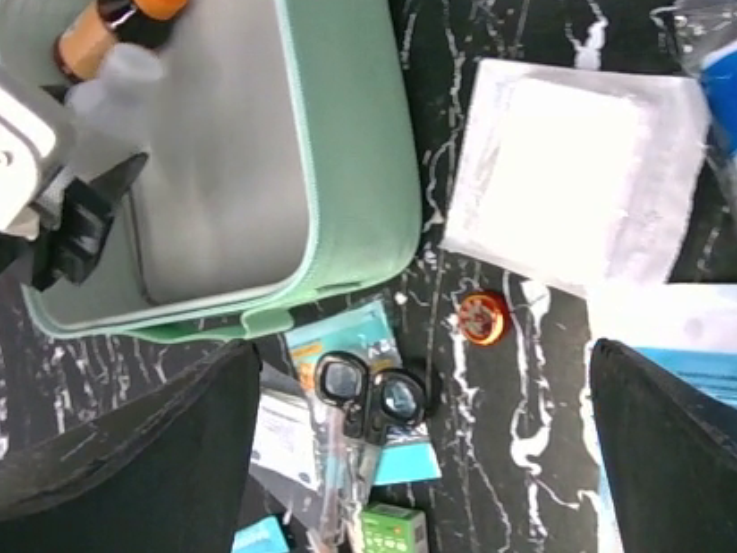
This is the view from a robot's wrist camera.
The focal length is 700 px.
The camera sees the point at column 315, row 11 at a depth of 12.0 inches.
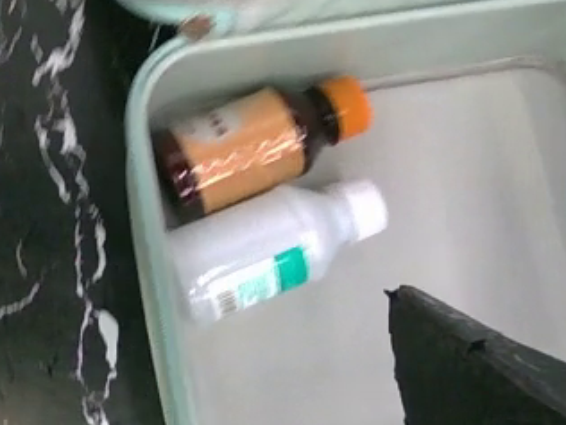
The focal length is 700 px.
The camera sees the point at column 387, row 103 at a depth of 14.5 inches.
